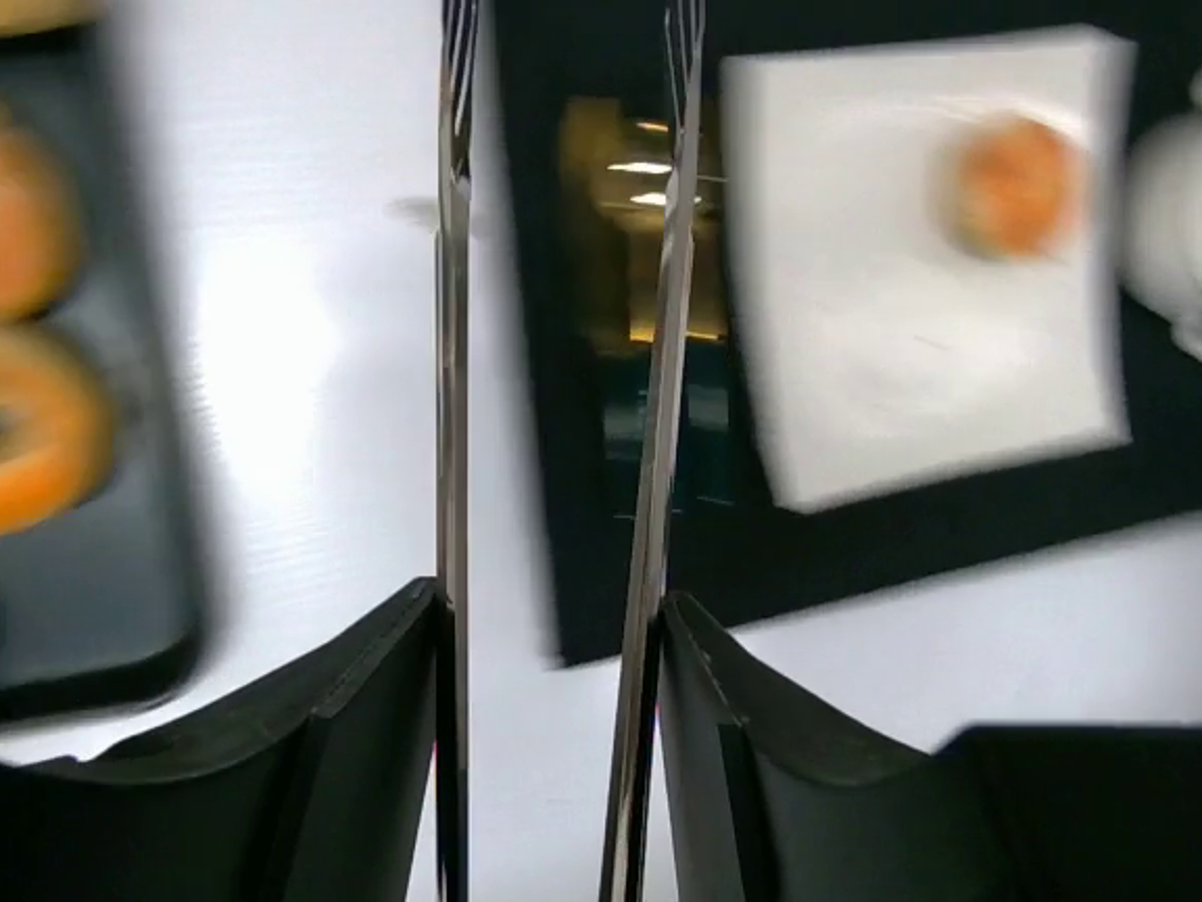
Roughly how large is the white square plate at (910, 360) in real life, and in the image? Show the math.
Actual size ≈ 21.5 cm
Opposite edges: (922, 45), (960, 473)
Size in the image = √((960 - 922)² + (473 - 45)²) = 430 px
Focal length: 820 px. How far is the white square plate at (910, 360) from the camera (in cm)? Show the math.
Distance = focal length · actual size / size in the image = 820 · 21.5 / 430 = 41.0 cm
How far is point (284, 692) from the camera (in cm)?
9.2
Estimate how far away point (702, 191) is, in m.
0.381
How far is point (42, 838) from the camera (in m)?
0.045
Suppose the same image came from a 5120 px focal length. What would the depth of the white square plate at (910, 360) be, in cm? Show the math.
Distance = focal length · actual size / size in the image = 5120 · 21.5 / 430 = 256.0 cm
